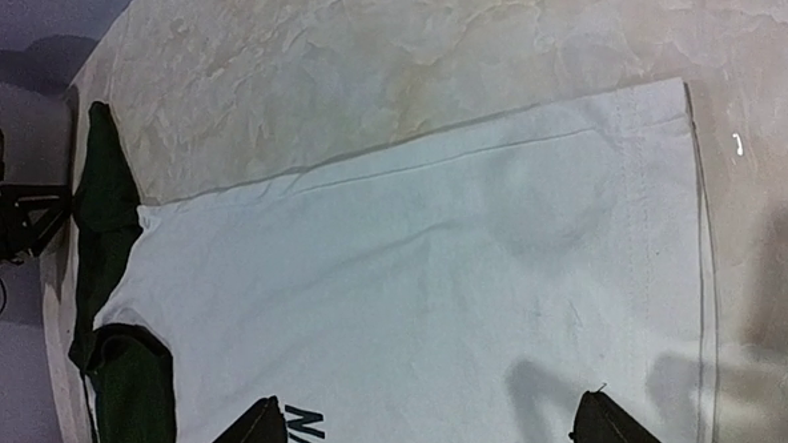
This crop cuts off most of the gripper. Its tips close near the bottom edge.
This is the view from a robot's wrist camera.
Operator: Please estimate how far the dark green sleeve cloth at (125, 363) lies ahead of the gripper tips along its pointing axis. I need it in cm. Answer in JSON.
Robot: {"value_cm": 16.9}
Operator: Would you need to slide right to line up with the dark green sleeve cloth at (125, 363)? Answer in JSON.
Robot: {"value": false}
